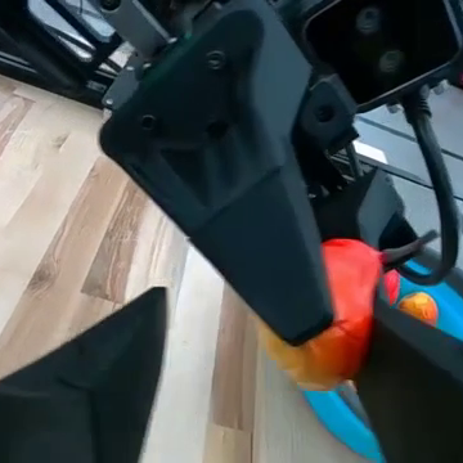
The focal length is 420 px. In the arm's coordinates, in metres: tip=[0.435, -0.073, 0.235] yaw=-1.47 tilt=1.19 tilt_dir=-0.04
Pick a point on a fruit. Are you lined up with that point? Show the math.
Fruit: pixel (337, 315)
Spot straight below the gripper: (255, 305)
Error right in the image ≈ 0.010 m
Error up in the image ≈ -0.014 m
Image right, in the arm's axes = (cos(yaw), sin(yaw)) = (cos(-1.47), sin(-1.47)) = (0.101, -0.995)
Image up, in the arm's axes = (-sin(yaw), cos(yaw)) = (0.995, 0.101)
Move = error right × image right + error up × image up = 0.010 × (0.101, -0.995) + (-0.014) × (0.995, 0.101) = (-0.013, -0.011) m
New position = tip + move = (0.435, -0.073) + (-0.013, -0.011) = (0.422, -0.084) m
Distance to move = √((-0.013)² + (-0.011)²) = 0.017 m
Lined up (within 0.02 m)? 0.017 < 0.02, so yes
